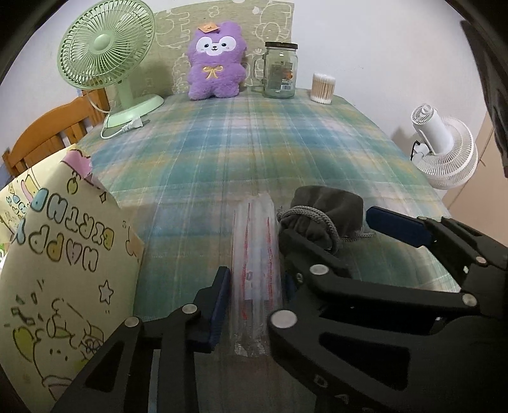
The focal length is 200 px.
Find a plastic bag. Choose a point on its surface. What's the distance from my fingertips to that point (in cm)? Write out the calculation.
Where the fingertips would meet: at (255, 273), depth ≈ 13.1 cm
Plastic bag: at (256, 294), depth ≈ 9.7 cm
Forward = object depth - fingertip depth = 9.7 - 13.1 = -3.4 cm
Right of the fingertips ≈ 0.0 cm
Down from the fingertips ≈ 0.3 cm
Distance = √(forward² + right² + down²) = √((-3.4)² + 0.0² + 0.3²) = 3.4 cm
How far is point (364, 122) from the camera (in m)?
0.329
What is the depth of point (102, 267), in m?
0.074
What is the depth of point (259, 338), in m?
0.086
